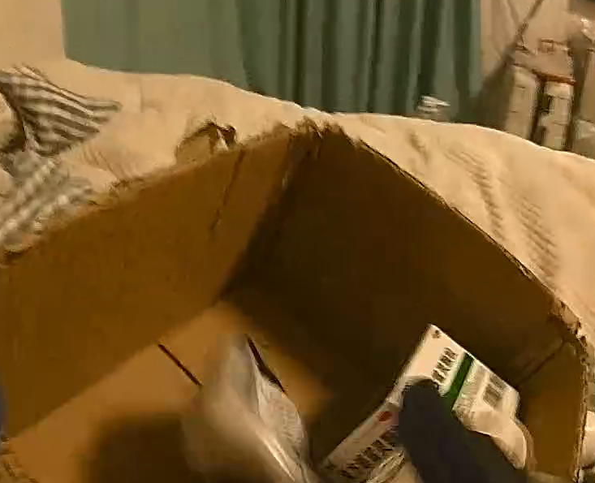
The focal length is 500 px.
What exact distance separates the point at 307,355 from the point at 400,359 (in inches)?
2.67

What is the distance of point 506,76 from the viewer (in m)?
1.95

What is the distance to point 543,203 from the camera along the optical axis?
0.56 m

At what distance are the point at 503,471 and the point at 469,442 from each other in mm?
10

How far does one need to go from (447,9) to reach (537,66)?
0.55m

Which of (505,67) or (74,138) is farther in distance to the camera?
(505,67)

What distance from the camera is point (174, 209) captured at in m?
0.23

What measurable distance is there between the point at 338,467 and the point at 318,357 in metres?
0.11

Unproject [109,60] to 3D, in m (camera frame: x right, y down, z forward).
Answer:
(-0.477, -0.478, 1.178)

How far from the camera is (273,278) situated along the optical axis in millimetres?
373

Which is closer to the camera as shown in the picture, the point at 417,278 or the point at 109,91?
the point at 417,278

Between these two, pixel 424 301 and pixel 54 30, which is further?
pixel 54 30

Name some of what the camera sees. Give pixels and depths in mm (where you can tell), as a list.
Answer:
- cardboard box (136, 253): 225 mm
- green-striped carton (453, 383)
- foil pouch (258, 440): 217 mm

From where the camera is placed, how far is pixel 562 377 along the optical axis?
0.26 m

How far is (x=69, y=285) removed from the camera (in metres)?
0.19

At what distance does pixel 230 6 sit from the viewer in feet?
5.85

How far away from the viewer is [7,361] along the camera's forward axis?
0.18 meters

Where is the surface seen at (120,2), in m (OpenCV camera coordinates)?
(-0.447, -0.644, 1.161)
